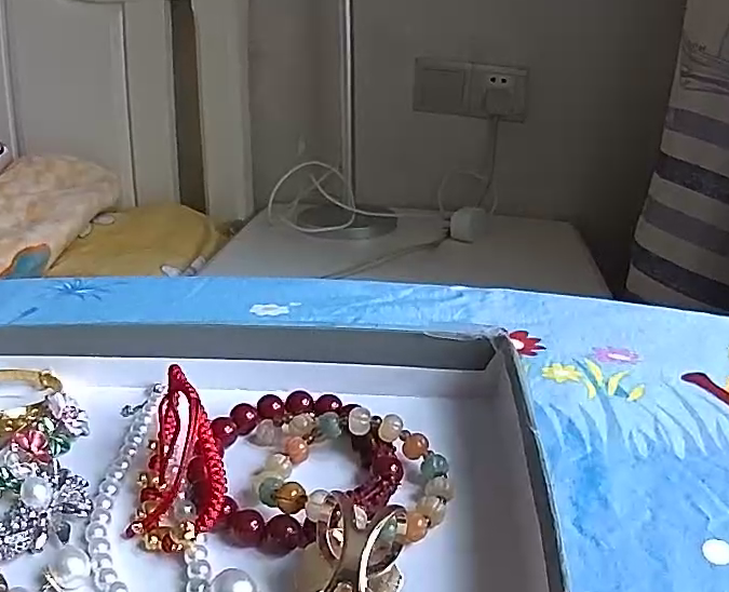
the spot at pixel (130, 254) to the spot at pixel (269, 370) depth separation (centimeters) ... 62.2
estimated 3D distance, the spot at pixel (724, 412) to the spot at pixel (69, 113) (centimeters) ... 110.6
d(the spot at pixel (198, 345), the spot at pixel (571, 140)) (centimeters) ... 89.6
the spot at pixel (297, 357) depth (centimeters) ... 28.3
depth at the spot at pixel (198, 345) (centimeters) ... 28.4
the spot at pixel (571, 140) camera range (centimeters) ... 103.1
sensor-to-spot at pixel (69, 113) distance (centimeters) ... 106.6
